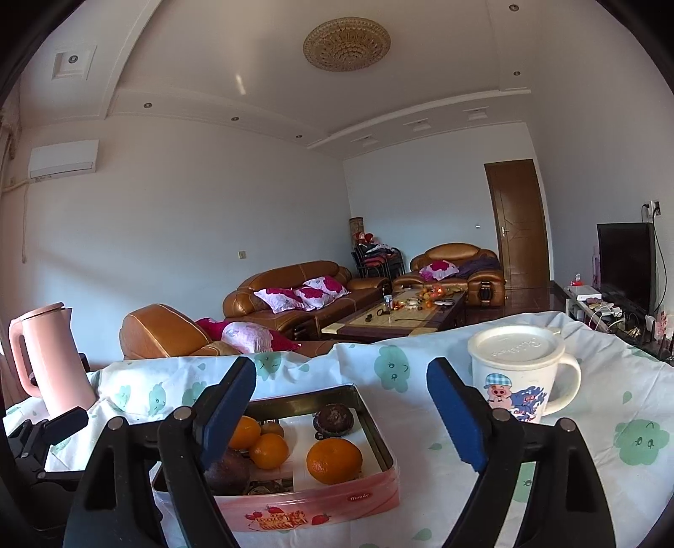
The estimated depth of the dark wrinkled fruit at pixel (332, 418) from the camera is 0.25 m.
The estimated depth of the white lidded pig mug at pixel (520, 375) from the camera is 0.16 m.
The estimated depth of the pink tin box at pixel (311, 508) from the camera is 0.13 m.
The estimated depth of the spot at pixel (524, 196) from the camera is 3.19 m.
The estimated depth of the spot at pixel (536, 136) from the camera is 2.62 m.
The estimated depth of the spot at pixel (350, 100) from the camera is 2.67 m.
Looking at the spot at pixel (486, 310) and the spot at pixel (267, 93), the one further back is the spot at pixel (486, 310).
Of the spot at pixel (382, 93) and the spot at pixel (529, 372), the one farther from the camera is the spot at pixel (382, 93).
